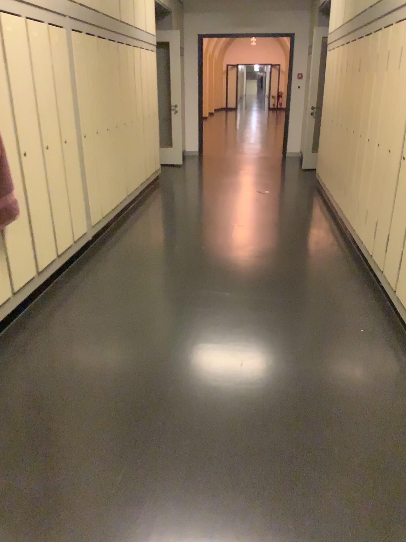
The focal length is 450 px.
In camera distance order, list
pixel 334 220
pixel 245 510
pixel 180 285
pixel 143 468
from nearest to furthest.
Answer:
pixel 245 510 < pixel 143 468 < pixel 180 285 < pixel 334 220

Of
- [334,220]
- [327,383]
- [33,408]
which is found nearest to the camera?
[33,408]

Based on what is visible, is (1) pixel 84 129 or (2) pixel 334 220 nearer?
(1) pixel 84 129

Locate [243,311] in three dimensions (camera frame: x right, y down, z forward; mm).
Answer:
(268, 301, 2953)

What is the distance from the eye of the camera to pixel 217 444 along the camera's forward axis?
188 cm

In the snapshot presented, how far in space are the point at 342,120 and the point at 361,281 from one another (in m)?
2.12

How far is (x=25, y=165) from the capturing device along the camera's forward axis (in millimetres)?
2777

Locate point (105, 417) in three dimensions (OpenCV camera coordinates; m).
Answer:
(-0.43, 0.68, 2.03)

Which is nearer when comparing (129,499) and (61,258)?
(129,499)

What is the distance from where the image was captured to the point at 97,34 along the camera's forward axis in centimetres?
395

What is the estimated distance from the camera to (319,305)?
3021 millimetres

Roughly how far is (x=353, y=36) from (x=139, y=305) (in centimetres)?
326

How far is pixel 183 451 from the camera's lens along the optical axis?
6.04 ft

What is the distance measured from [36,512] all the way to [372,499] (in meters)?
1.19

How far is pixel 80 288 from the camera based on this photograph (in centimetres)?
329

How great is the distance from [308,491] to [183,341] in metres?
1.16

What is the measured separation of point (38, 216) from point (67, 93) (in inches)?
42.5

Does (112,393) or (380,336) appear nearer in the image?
(112,393)

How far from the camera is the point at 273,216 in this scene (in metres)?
4.95

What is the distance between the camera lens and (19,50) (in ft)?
8.85

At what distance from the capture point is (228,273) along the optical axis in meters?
3.53

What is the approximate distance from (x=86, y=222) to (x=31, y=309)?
3.99ft

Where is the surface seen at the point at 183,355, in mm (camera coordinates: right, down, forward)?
(-100, 499, 2490)
